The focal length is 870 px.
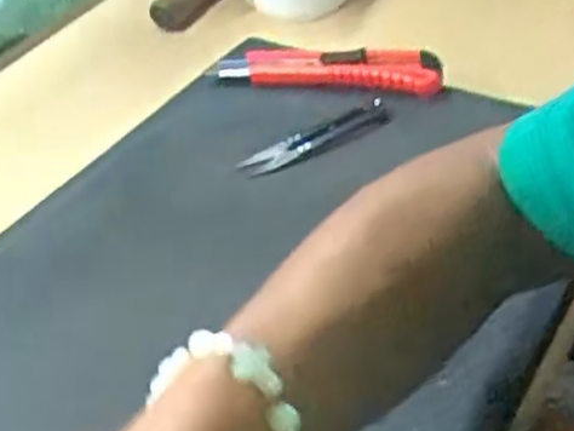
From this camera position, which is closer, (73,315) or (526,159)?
(526,159)

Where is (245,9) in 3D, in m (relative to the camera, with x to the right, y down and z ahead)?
(-0.036, -0.179, 0.754)

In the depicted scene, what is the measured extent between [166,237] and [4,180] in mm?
265

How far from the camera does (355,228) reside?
286 millimetres

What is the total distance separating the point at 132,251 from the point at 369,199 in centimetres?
24.7

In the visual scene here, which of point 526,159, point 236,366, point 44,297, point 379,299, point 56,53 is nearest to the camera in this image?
point 236,366

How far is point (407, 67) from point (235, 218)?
0.148m

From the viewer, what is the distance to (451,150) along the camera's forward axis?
13.04 inches

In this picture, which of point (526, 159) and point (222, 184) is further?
point (222, 184)

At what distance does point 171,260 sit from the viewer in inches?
20.45

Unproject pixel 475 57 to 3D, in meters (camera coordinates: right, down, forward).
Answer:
(0.155, -0.130, 0.712)

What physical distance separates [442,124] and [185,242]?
17.5 cm

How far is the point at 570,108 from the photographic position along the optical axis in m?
0.302

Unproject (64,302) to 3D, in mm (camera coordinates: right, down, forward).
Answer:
(-125, 49, 496)

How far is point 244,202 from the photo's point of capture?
52.4 centimetres

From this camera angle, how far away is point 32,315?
488 millimetres

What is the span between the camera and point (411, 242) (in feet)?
0.907

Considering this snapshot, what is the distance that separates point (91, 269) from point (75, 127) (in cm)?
26.7

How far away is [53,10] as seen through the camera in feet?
2.422

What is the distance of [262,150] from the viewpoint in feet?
1.750

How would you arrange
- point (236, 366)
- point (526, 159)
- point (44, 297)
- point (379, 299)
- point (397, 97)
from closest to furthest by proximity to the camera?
point (236, 366) < point (379, 299) < point (526, 159) < point (44, 297) < point (397, 97)

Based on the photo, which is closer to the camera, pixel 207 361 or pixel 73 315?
pixel 207 361

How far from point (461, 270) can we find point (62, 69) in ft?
1.624
